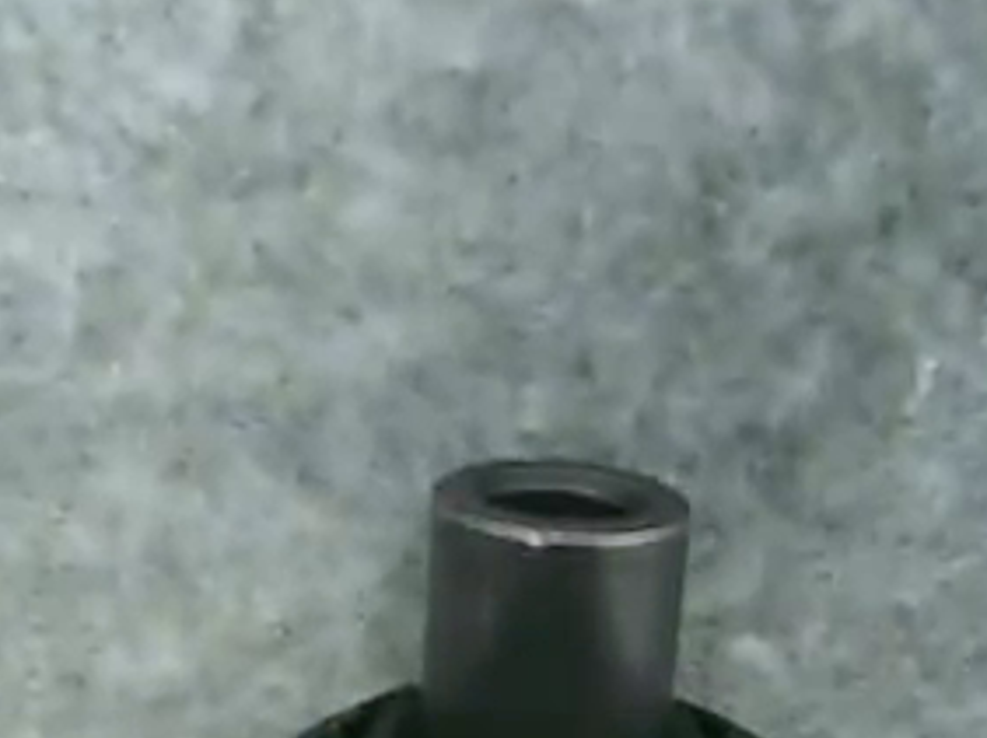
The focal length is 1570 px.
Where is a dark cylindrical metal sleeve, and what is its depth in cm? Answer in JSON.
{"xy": [554, 561], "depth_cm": 10.9}
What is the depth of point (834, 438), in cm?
13.2
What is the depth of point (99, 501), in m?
0.129
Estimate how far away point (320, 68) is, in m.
0.126
